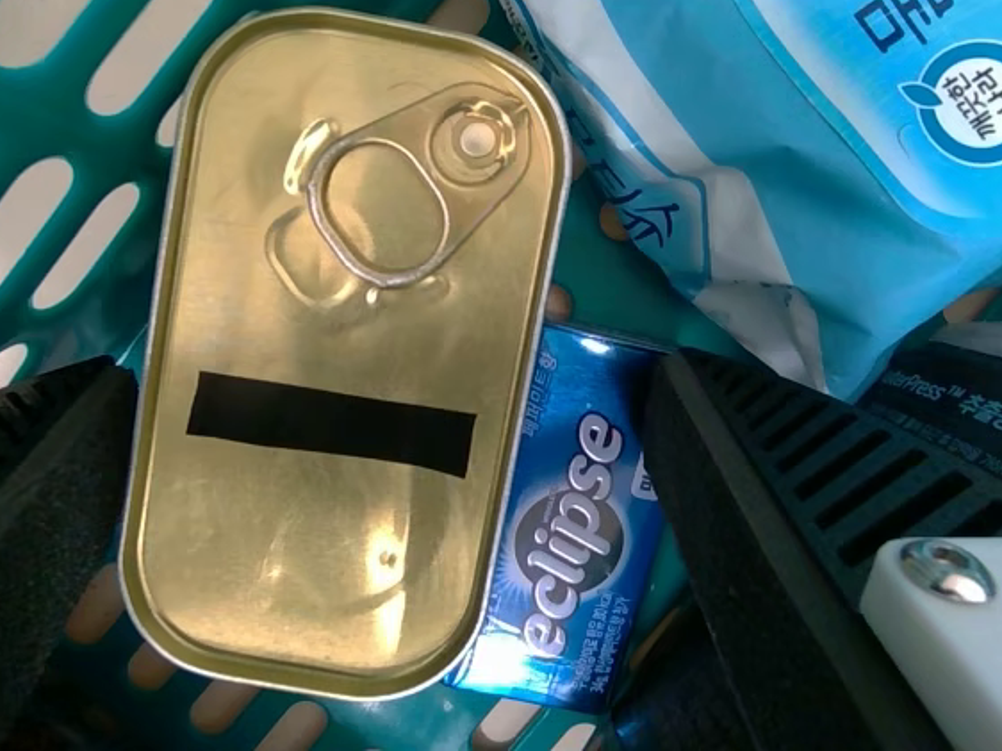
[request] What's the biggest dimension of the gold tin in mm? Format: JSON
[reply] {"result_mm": 100}
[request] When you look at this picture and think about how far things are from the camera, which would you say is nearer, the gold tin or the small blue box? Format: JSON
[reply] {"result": "gold tin"}
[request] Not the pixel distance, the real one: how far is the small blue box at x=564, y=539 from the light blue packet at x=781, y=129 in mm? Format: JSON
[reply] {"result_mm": 83}
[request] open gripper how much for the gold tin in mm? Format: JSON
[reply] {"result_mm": 57}
